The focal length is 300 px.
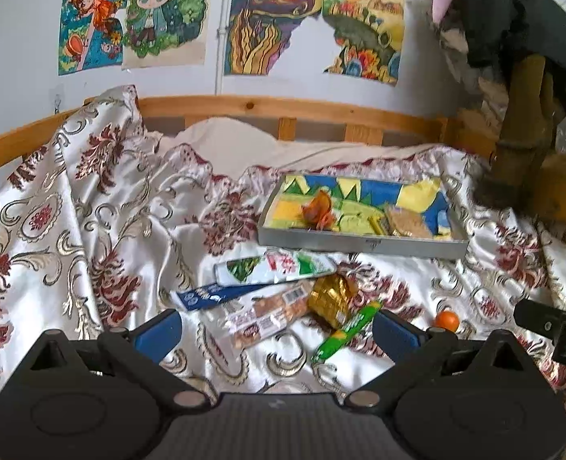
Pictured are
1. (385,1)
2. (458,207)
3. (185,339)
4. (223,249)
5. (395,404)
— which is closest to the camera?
(395,404)

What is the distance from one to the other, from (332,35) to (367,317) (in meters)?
0.775

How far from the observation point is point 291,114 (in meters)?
0.777

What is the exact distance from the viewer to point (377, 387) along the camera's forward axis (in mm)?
63

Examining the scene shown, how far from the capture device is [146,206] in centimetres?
43.1

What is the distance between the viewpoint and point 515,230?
1.527 feet

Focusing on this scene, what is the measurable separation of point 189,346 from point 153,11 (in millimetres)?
877

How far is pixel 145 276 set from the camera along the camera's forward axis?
0.331 m

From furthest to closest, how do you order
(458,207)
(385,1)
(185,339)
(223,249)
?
(385,1), (458,207), (223,249), (185,339)

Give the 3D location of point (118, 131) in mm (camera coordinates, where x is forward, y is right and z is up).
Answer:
(513, -327, 200)

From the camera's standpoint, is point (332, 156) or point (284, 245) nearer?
point (284, 245)

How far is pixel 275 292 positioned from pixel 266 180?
0.352 metres

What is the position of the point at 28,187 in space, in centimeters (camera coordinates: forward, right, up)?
(34.5, -40.2, 7.1)

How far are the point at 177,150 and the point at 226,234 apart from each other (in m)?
0.256

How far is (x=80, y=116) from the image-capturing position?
481 mm

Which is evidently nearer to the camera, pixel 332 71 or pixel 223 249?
pixel 223 249

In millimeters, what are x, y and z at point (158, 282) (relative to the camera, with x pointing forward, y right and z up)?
(319, -142, -60)

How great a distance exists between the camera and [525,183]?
1.553 ft

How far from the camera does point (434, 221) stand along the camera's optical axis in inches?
21.04

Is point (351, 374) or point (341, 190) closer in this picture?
point (351, 374)

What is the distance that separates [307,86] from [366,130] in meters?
0.214

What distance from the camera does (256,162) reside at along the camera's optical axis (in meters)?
0.709

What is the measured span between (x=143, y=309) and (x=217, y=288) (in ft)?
0.307
